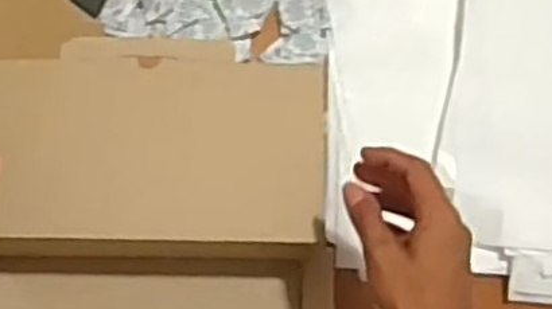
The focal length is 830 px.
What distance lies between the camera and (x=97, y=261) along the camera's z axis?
27.30 inches

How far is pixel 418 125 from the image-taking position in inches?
30.28

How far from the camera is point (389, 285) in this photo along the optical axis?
0.534m

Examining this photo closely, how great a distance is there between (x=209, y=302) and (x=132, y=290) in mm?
69

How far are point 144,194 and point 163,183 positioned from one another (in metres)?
0.019

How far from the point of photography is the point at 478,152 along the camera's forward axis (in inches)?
30.11

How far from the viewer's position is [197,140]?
0.702m

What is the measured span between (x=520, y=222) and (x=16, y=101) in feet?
1.449

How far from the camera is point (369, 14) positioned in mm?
798

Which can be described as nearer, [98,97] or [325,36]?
[98,97]

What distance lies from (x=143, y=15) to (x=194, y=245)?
216 millimetres

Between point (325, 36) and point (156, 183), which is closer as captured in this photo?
point (156, 183)

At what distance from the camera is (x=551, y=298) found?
75.9 centimetres

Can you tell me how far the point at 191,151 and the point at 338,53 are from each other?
17.5 cm

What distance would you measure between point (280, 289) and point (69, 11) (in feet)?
1.033

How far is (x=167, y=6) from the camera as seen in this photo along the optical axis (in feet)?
2.481

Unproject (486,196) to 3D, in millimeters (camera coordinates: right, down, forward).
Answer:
(180, 39, 757)

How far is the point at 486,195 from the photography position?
2.484ft

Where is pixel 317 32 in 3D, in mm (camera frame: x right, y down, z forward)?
(35, -110, 784)

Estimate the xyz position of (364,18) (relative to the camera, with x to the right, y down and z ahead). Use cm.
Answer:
(7.7, -12.3, 79.6)
